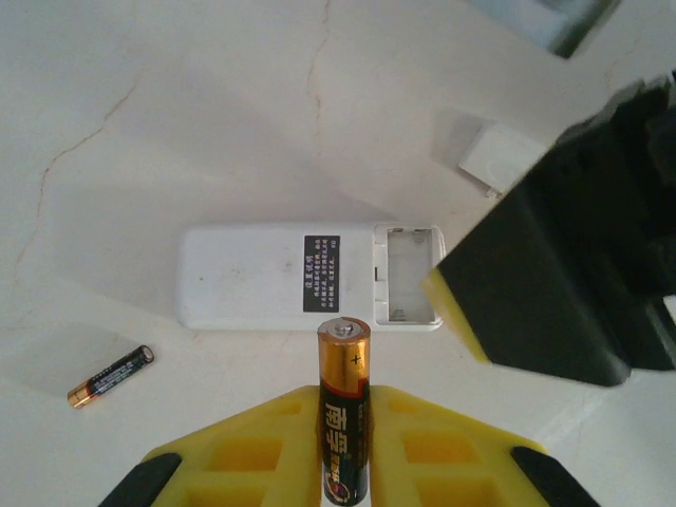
By my estimate, the remote control at x=264, y=277 is 200mm from the camera.
From where the picture was taken, the white cover at x=501, y=158 is about 219mm away.
Of the spot at x=564, y=38 and the table at x=210, y=106, the one in front from the camera's view is the spot at x=564, y=38.
Between the spot at x=499, y=450 and the spot at x=444, y=21, the one lying at greater depth is the spot at x=444, y=21.
The segment joining the white cover at x=501, y=158 and the table at x=210, y=106 has a length of 163mm.
The distance of the remote control at x=264, y=277 from the spot at x=147, y=334 is about 72mm.
